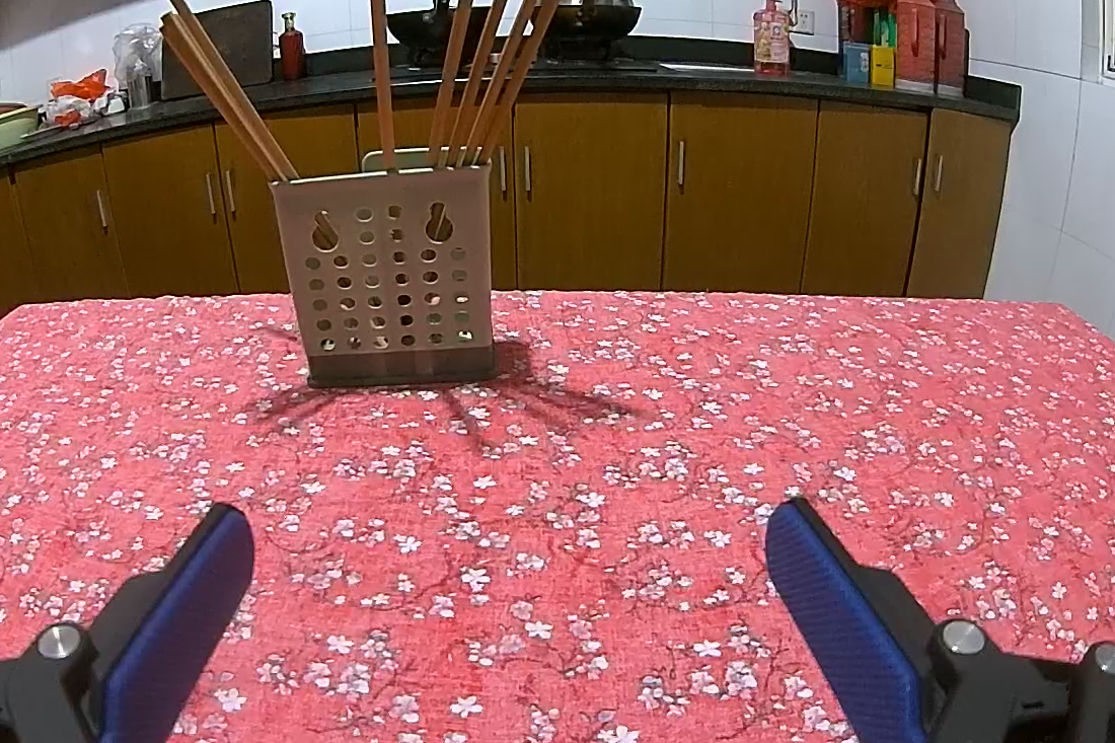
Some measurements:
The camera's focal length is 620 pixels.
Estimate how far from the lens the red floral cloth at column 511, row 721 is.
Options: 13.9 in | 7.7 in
7.7 in
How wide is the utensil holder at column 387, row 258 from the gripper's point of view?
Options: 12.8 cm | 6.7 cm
12.8 cm
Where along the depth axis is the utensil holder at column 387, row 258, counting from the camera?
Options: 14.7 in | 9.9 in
14.7 in
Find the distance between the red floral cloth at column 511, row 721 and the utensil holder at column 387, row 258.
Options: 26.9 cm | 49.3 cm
26.9 cm
